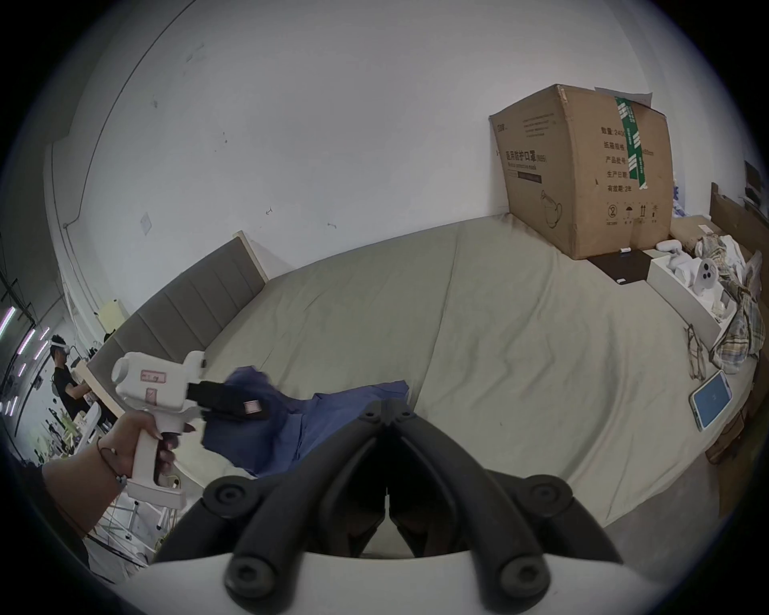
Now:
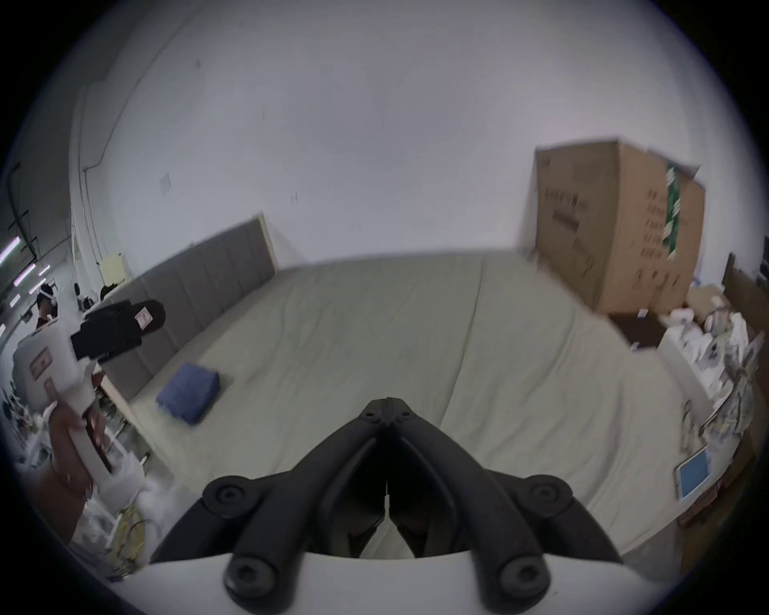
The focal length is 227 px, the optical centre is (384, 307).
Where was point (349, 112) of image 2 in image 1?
[304, 119]
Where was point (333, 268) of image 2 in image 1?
[317, 269]
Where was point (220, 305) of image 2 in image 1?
[218, 325]
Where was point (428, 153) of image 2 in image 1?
[385, 141]
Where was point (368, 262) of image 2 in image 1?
[349, 257]
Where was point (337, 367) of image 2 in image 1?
[325, 353]
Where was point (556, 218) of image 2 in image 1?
[520, 177]
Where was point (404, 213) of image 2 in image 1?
[374, 203]
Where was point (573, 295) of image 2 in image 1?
[549, 246]
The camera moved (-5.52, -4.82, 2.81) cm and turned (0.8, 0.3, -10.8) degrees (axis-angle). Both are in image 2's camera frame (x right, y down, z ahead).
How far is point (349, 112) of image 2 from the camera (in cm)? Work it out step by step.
Same point in image 1: (304, 119)
Lens distortion: too large to triangulate
Depth: about 81.9 cm
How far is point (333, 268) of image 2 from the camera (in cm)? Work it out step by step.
Same point in image 1: (317, 269)
Lens distortion: small
Without the rotation = (317, 269) rotated by (-0.8, -0.3, 10.8) degrees = (324, 260)
Parallax in x = 324 - 333 = -9 px, too small to triangulate
Depth: about 114.3 cm
